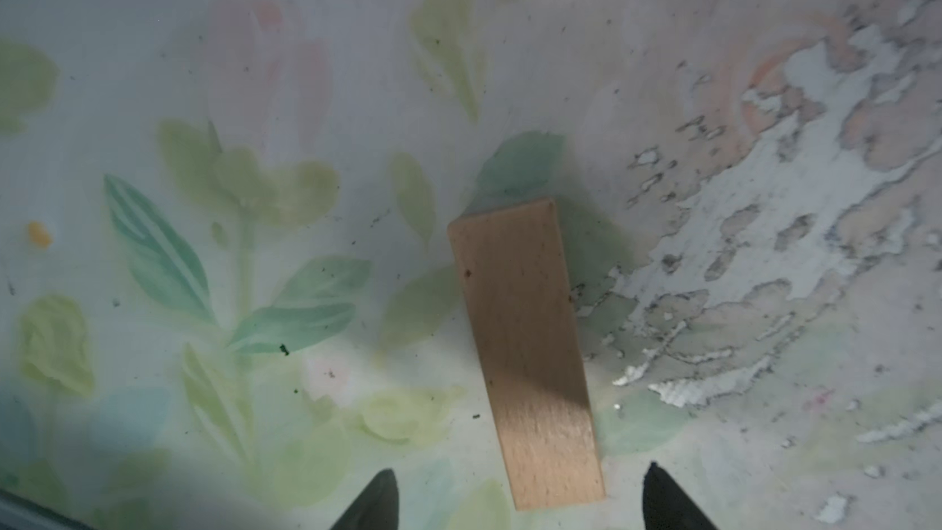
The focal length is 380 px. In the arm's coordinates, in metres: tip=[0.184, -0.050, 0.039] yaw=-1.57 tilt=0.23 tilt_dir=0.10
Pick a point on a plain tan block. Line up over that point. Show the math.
Plain tan block: pixel (525, 355)
Where the gripper would land: (520, 431)
Offset right in the picture ≈ 0.001 m
Offset up in the picture ≈ 0.023 m
Picture right, in the arm's axes = (cos(yaw), sin(yaw)) = (cos(-1.57), sin(-1.57)) = (0.001, -1.000)
Picture up, in the arm's axes = (-sin(yaw), cos(yaw)) = (1.000, 0.001)
Move = offset right · picture right + offset up · picture up = 0.001 · (0.001, -1.000) + 0.023 · (1.000, 0.001) = (0.023, -0.001) m
New position = tip + move = (0.184, -0.050) + (0.023, -0.001) = (0.207, -0.051) m
Length of the move = √(0.023² + (-0.001)²) = 0.023 m
Lined up already (within 0.02 m)? 0.023 ≥ 0.02, so no
